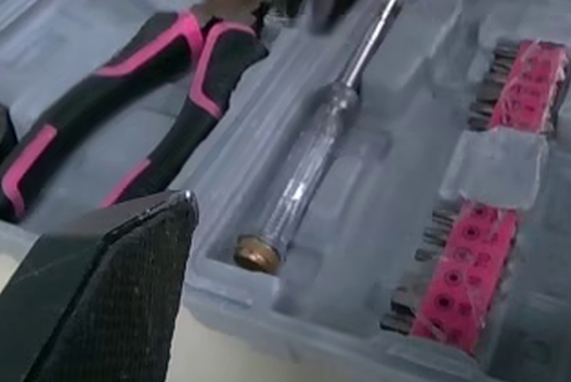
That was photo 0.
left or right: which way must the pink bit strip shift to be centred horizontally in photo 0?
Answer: left
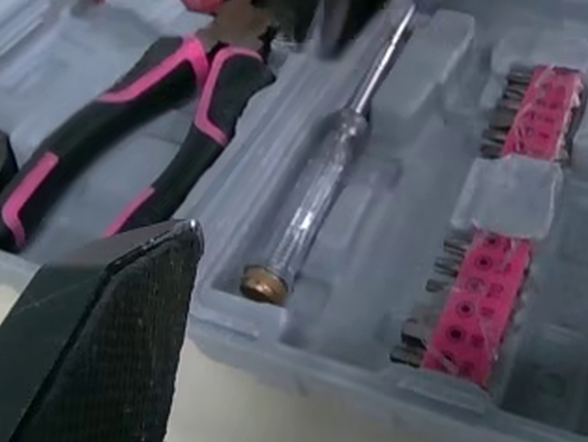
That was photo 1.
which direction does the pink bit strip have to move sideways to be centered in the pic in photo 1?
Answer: left
